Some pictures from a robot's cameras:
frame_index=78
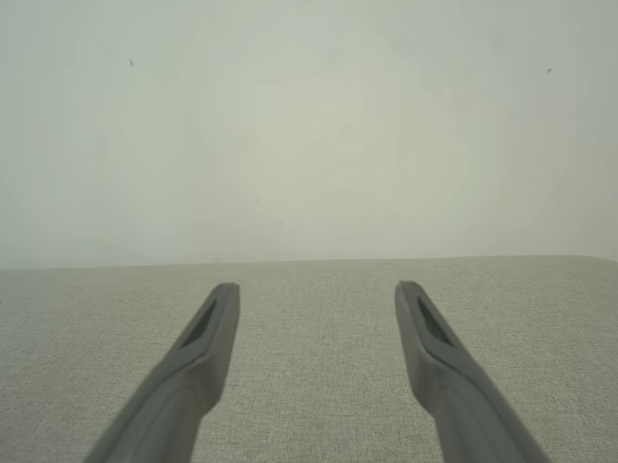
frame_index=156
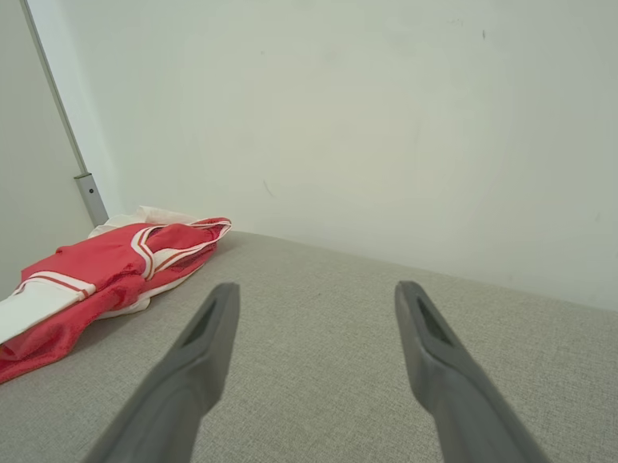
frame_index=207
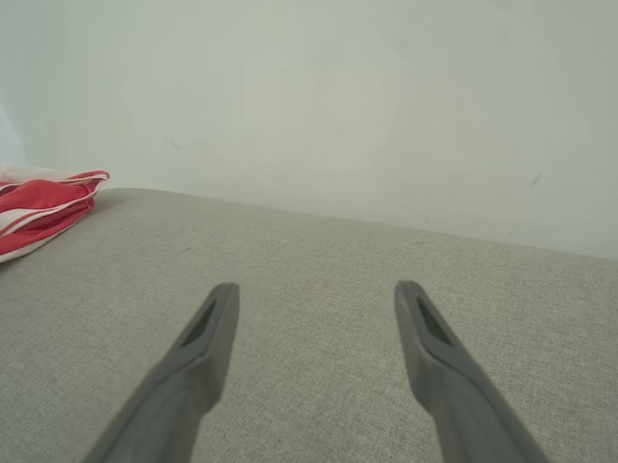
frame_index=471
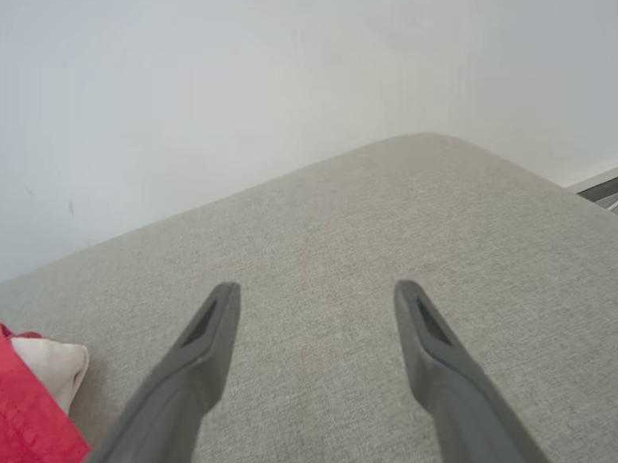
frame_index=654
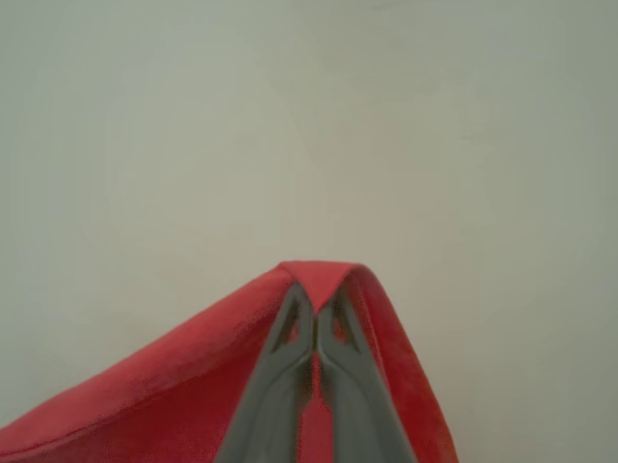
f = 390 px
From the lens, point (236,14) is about 0.34 m away.
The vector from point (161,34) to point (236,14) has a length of 0.07 m.
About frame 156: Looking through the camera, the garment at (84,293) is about 0.38 m away.
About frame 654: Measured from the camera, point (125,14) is 0.37 m away.
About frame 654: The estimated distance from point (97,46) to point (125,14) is 0.04 m.
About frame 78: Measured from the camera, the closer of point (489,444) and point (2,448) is point (489,444).
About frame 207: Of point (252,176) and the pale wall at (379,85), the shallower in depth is the pale wall at (379,85).
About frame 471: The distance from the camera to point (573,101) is 0.62 m.
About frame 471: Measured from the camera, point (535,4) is 0.53 m away.
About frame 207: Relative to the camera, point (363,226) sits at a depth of 0.36 m.
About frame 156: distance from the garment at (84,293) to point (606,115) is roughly 0.56 m
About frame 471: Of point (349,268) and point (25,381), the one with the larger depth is point (349,268).
